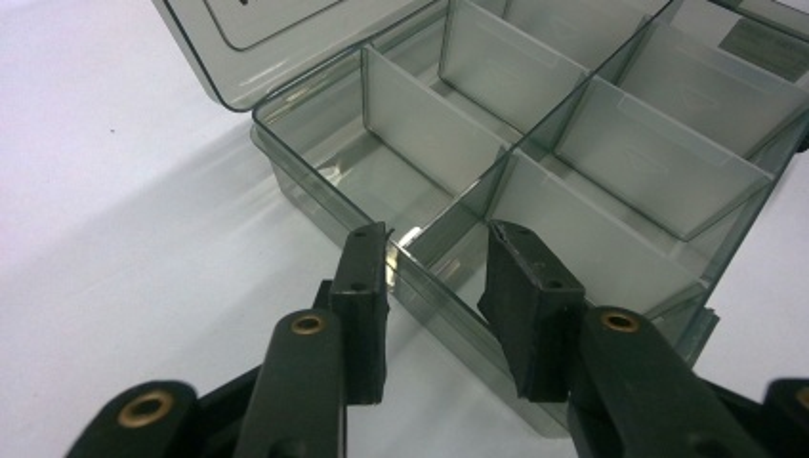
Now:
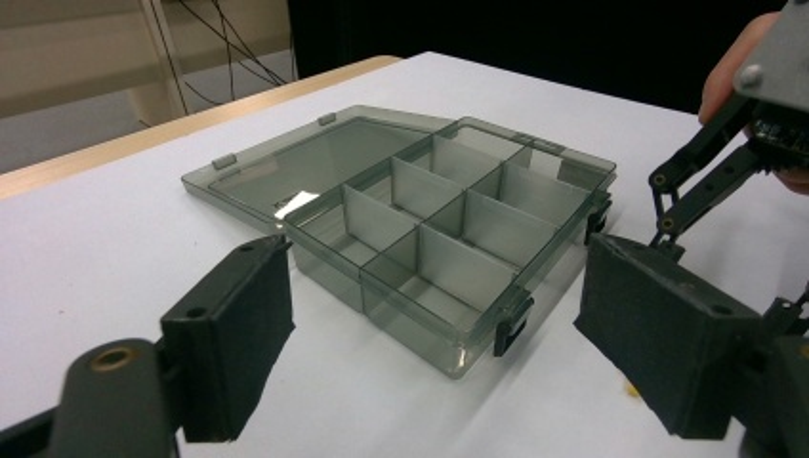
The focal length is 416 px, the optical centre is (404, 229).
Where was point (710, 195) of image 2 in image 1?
moved
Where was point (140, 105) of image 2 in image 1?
out of view
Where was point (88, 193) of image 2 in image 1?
out of view
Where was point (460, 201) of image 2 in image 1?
[576, 97]
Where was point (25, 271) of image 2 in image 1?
out of view
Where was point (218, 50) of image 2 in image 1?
out of view
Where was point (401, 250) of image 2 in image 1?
[471, 195]
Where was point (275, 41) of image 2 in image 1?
out of view
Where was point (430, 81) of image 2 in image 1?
out of view
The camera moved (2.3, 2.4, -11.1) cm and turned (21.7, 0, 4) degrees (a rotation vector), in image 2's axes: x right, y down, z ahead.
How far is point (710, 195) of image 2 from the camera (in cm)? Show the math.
In image 1: it moved, so can't triangulate
Depth ≈ 18.9 cm
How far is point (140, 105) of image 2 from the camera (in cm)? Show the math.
In image 1: out of view, so can't triangulate
Depth ≈ 187.6 cm
